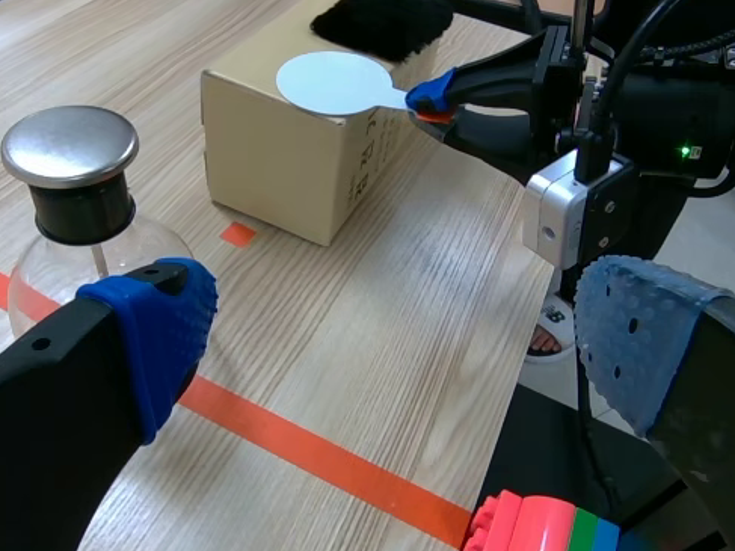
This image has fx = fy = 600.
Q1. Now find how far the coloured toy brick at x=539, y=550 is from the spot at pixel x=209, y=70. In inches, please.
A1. ~12.1in.

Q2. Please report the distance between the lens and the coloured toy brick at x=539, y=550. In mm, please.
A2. ~252mm.

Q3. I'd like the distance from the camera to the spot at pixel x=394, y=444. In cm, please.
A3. ~32.3cm.

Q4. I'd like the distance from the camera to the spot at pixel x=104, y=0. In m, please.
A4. ~0.594m.

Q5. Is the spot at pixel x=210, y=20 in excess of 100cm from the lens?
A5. Nope.

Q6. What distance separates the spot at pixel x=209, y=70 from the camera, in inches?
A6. ~13.7in.

